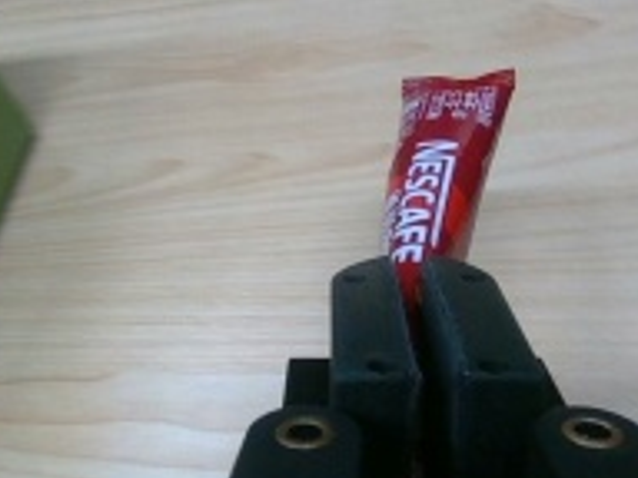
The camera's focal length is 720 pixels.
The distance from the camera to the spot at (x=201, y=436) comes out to 21.3 centimeters.
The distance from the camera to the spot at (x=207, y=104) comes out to 31.3 centimeters.
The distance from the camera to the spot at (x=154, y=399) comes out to 22.4 centimeters.
